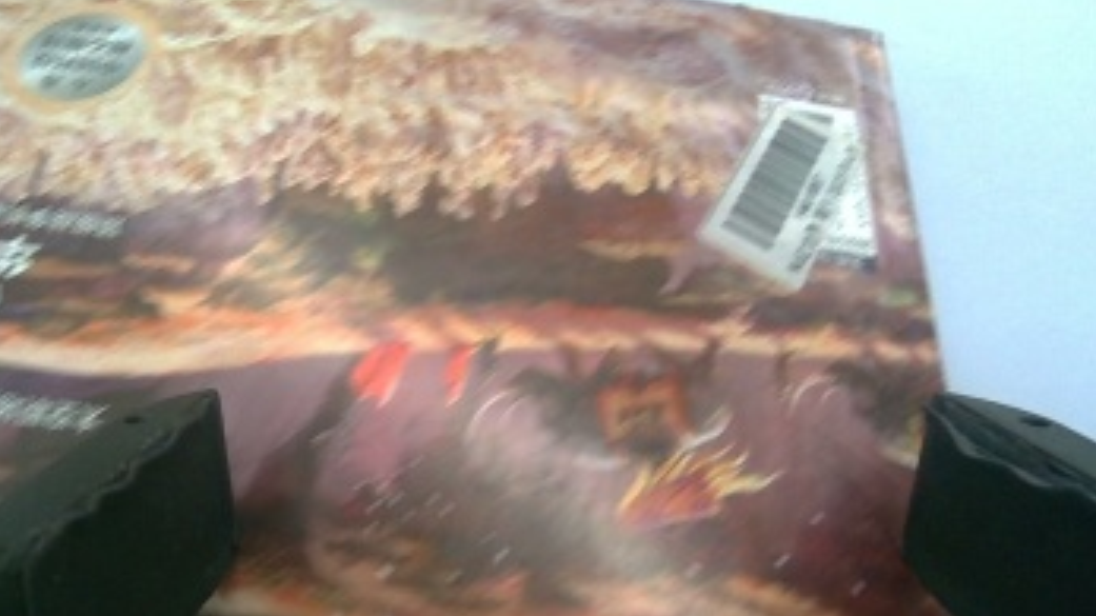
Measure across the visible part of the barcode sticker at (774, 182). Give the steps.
Actual size ≈ 2.0 cm
Edge pixels: (740, 165), (836, 213)
Size in pixels = √((836 - 740)² + (213 - 165)²) = 107 px
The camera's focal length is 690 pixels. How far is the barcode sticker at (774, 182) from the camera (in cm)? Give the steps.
Depth = focal length × actual size / size in pixels = 690 × 2.0 / 107 = 12.9 cm
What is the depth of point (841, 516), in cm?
9.6
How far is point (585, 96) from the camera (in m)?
0.140
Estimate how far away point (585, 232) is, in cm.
11.8
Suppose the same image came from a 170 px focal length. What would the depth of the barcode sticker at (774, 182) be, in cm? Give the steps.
Depth = focal length × actual size / size in pixels = 170 × 2.0 / 107 = 3.2 cm
